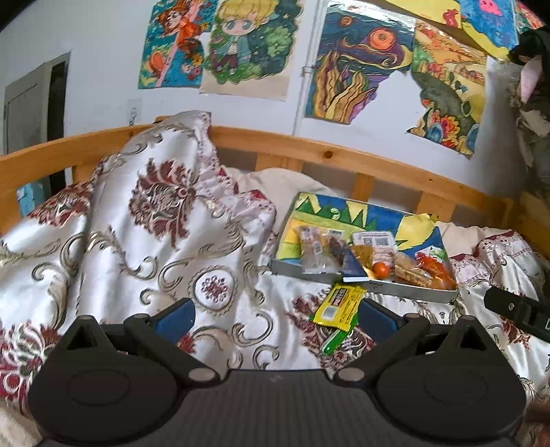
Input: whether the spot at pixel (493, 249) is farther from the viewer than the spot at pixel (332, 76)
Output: Nope.
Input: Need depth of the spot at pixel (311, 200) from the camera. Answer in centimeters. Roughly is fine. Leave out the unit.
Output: 62
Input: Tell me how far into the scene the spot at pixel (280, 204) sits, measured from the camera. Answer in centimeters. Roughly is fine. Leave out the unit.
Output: 57
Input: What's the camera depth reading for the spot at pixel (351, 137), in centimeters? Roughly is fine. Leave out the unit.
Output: 64
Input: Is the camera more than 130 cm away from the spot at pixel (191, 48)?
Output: Nope.
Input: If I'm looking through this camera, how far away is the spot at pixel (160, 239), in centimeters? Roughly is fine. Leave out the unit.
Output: 34
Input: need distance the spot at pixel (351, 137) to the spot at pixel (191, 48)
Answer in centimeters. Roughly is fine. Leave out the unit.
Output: 55
